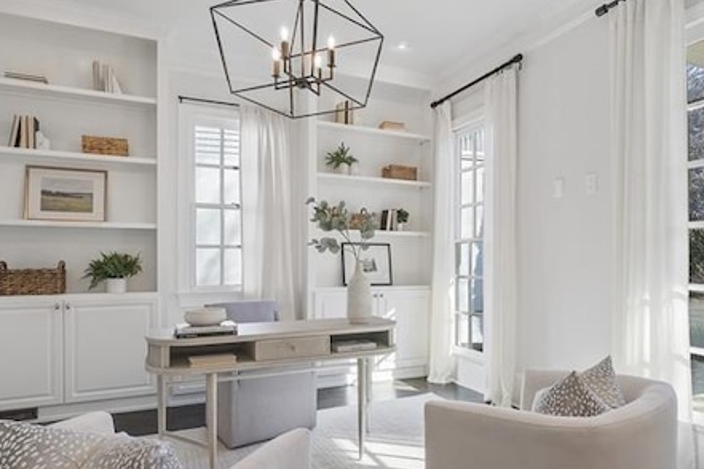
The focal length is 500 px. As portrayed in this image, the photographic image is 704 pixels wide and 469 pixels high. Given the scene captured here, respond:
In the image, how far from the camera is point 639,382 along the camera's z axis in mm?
1768

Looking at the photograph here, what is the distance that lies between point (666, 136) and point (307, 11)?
248 centimetres

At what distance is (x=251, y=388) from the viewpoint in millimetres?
3069

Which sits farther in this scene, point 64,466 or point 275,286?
point 275,286

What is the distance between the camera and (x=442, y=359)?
460cm

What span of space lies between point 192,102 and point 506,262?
116 inches

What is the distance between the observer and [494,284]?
391cm

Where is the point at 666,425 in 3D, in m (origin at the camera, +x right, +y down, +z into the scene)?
(0.97, 0.59, 1.47)

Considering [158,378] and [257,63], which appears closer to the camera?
[158,378]

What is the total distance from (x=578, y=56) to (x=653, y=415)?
263cm

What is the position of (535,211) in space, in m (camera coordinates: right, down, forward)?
(1.38, -0.17, 3.69)

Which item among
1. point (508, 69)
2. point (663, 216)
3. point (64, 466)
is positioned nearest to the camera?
point (64, 466)

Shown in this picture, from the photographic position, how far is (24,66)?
158 inches

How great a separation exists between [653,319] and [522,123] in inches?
71.2

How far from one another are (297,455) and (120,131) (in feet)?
12.0

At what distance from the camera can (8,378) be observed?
3.58 meters

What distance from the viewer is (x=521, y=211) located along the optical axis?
383cm

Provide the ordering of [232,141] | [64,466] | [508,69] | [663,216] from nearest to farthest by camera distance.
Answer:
[64,466] → [663,216] → [508,69] → [232,141]

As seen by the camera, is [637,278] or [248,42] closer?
[637,278]

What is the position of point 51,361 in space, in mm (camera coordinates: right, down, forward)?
(-2106, 903, 3675)

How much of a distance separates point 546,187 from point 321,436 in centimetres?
233

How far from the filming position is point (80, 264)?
4098 mm

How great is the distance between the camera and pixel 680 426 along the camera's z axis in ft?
8.29
